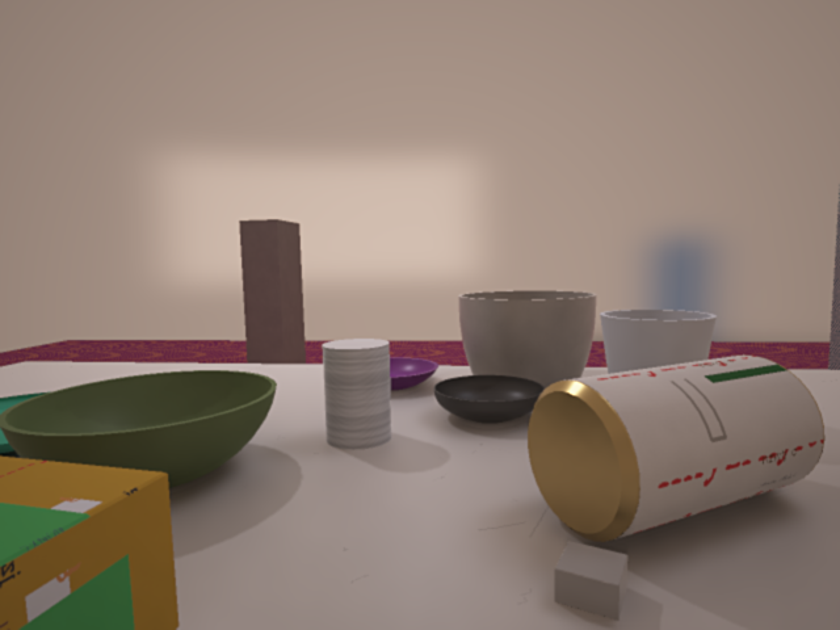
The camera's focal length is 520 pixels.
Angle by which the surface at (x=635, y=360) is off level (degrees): 82°
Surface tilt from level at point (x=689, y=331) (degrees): 82°
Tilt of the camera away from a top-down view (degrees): 84°
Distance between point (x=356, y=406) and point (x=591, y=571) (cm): 18 centimeters
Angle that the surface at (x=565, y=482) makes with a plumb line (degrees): 0°
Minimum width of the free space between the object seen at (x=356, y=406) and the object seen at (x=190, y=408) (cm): 3 centimeters
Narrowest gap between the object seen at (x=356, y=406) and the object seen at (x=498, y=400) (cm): 4 centimeters
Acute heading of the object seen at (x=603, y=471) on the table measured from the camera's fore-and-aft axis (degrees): 66°
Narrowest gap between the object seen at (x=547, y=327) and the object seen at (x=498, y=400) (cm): 2 centimeters
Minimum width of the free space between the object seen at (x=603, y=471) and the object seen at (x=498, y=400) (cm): 9 centimeters
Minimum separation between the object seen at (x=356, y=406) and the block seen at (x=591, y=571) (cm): 16 centimeters
